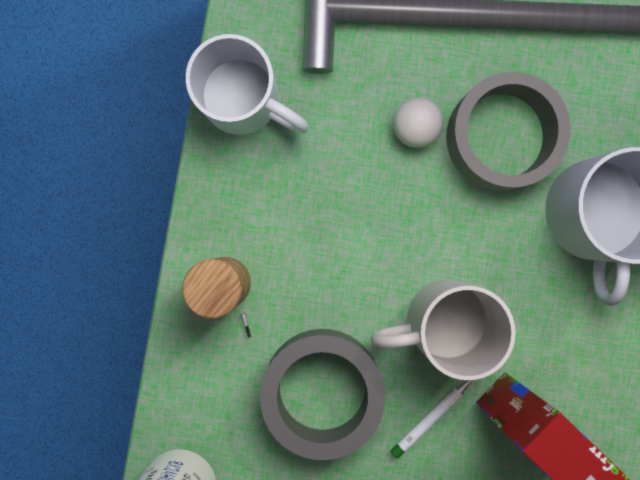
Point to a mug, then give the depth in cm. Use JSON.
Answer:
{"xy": [455, 329], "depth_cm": 71.1}

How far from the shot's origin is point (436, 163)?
2.344ft

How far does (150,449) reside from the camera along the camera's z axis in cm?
71.5

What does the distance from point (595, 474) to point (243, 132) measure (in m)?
0.392

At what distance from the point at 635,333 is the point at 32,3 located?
118.8cm

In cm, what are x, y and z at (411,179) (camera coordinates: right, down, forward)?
(8.2, -5.4, 71.4)

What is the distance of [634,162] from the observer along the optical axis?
2.205 feet

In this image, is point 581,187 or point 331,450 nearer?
point 581,187

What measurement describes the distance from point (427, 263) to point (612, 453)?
0.776ft

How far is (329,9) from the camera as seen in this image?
27.14 inches

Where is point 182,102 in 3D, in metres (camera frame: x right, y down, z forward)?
(-0.246, -0.246, 1.435)

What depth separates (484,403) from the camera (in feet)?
2.269

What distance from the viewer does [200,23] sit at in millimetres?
1435

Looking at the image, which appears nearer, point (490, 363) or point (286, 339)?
point (490, 363)

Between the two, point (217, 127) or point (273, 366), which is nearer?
point (273, 366)

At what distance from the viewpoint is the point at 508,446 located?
0.715 m

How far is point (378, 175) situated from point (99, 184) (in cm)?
85.0

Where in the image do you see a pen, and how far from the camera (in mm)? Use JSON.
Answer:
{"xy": [429, 420], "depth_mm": 705}

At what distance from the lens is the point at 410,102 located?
2.232ft
